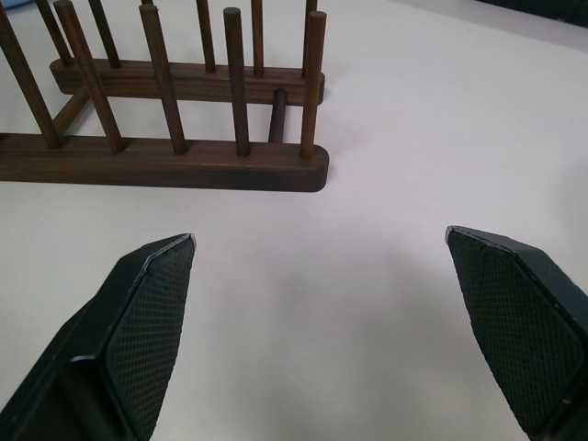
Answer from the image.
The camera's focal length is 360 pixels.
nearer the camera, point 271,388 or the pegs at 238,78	Point 271,388.
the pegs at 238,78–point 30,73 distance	10.9 cm.
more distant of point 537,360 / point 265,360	Point 265,360.
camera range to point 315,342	15.4 cm.
